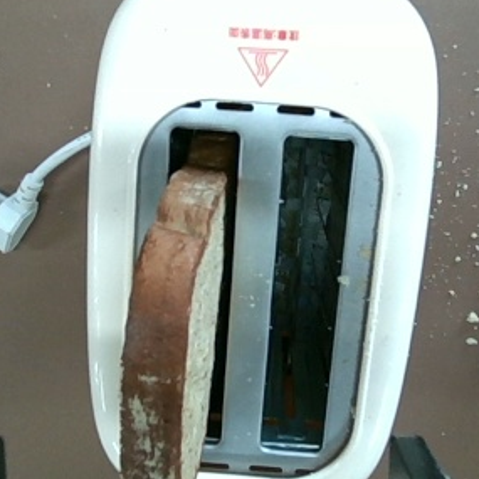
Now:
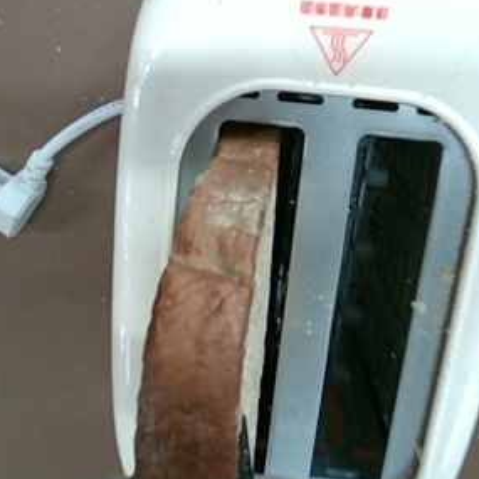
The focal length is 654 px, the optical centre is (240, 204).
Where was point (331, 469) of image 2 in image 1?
[281, 435]
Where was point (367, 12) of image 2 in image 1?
[282, 35]
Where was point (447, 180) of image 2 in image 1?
[359, 172]
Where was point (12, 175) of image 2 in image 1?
[7, 196]
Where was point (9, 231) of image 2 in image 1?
[4, 246]
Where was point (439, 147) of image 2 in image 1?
[350, 144]
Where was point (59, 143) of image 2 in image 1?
[49, 166]
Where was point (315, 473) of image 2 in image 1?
[266, 437]
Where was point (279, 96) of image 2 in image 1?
[217, 106]
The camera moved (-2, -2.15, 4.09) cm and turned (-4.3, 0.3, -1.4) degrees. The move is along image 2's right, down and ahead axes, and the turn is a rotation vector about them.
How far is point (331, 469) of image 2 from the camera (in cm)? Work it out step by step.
Same point in image 1: (281, 435)
Lens distortion: small
Corrected for the turn = (281, 435) rotated by (4.3, -0.3, 1.4) degrees = (272, 382)
Disparity in y = 382 - 469 = -87 px
Pixels from centre = 382 - 204 = 178 px
Depth = (focal length · move down - pixels from centre · move ahead) / disparity = (654 · (-2.15) - 178 · 4.09) / (-87) = (-1406.1 - 728.02) / (-87) = -2134.12 / (-87) = 24.5 cm
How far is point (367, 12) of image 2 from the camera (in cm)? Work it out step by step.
Same point in image 1: (282, 35)
Lens distortion: small
Corrected for the turn = (282, 35) rotated by (4.3, -0.3, 1.4) degrees = (284, -17)
Disparity in x = 284 - 367 = -83 px
Pixels from centre = 284 - 240 = 44 px
Depth = (focal length · move right - pixels from centre · move ahead) / disparity = (654 · (-2) - 44 · 4.09) / (-83) = (-1308 - 179.96) / (-83) = -1487.96 / (-83) = 17.9 cm
